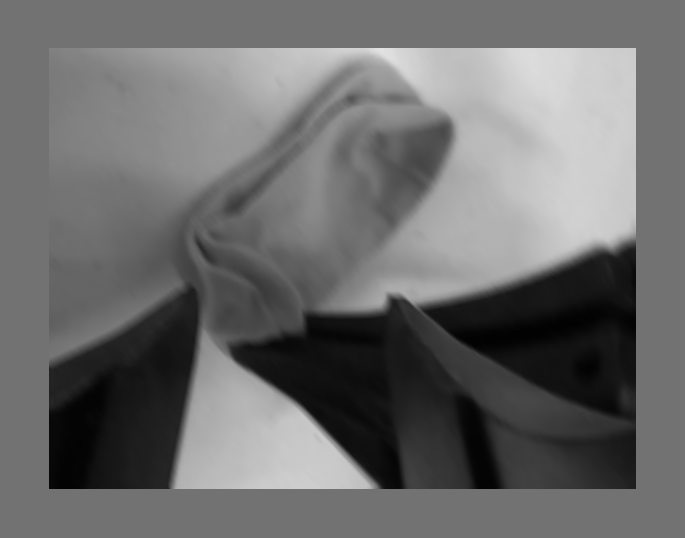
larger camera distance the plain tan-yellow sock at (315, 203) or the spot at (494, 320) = The plain tan-yellow sock at (315, 203).
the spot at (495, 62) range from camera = 11.2 inches.
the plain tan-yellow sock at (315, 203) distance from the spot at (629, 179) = 18.5 inches.
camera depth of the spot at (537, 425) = 2.5 inches.
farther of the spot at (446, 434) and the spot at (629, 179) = The spot at (629, 179).
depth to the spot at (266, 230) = 7.3 inches.
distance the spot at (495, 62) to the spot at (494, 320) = 7.1 inches.
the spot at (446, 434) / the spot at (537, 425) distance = 0.9 inches.
